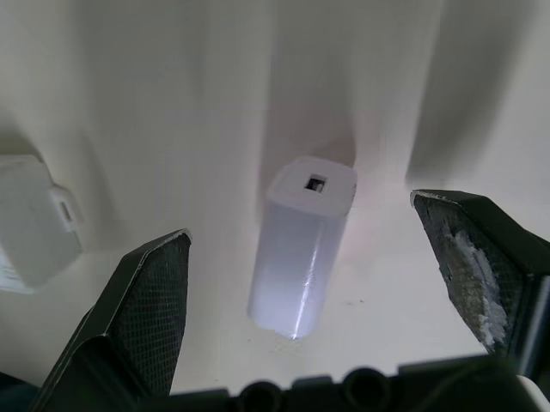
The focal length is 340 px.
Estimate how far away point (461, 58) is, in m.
0.092
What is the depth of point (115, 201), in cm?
15.0
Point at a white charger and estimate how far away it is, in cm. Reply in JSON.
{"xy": [302, 249], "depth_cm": 9.0}
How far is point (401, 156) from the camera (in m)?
0.108
